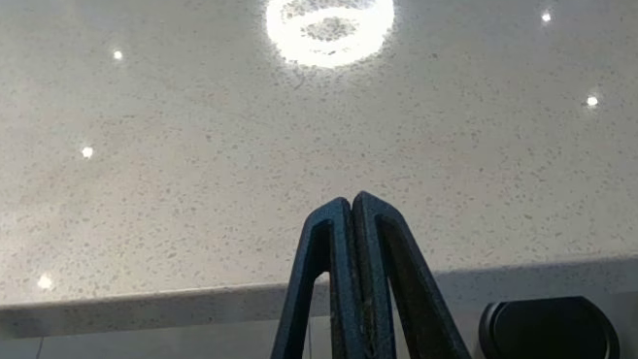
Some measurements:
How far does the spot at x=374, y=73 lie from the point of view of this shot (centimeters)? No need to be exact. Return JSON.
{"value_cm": 53}
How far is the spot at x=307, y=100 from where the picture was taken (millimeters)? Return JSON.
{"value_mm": 508}
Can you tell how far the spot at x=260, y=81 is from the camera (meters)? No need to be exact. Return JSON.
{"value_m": 0.53}
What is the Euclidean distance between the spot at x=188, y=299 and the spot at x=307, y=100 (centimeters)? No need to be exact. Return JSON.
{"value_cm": 20}
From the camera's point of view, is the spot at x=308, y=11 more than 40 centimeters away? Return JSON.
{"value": true}
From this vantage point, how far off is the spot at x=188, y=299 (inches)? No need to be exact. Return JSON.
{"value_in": 15}
